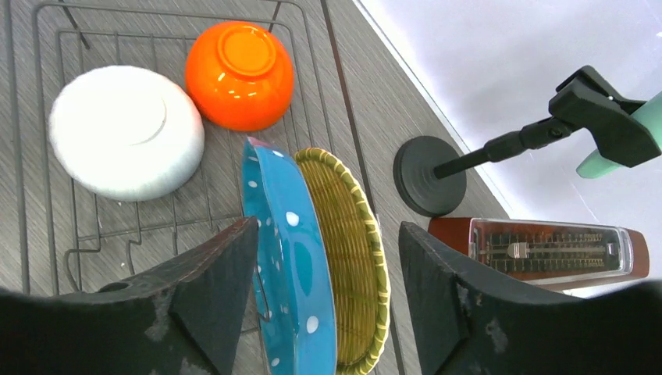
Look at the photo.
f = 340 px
If this photo were rotated 180 degrees, would the brown metronome end up left of centre?
[A] yes [B] no
A

Would you disagree or agree that, from the camera's view, the brown metronome is not on the gripper's left?
[A] disagree [B] agree
B

